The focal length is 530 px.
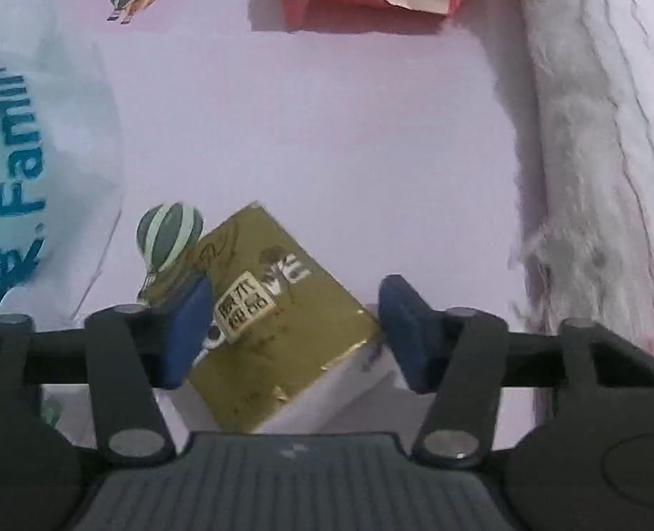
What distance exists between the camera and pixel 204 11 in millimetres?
312

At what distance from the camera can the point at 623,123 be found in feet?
0.502

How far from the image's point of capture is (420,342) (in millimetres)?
102

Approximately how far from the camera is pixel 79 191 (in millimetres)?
197

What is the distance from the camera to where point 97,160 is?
8.09 inches

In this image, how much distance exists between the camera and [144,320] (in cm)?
10.1

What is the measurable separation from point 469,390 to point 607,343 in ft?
0.097

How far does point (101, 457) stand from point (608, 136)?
0.168 meters

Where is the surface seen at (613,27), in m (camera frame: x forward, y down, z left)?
(0.166, -0.084, -0.111)

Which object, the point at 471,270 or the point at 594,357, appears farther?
the point at 471,270

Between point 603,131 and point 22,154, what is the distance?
209 millimetres

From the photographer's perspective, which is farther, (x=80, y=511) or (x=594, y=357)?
(x=594, y=357)

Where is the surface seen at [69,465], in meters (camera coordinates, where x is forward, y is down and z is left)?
(0.054, 0.025, 0.029)

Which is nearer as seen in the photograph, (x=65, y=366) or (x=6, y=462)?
(x=6, y=462)

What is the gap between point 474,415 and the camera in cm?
6.9

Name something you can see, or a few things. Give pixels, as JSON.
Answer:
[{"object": "gold tissue pack", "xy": [280, 334]}, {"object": "pink sheet", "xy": [287, 98]}]

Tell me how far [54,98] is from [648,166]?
0.718 ft

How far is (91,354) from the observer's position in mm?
79
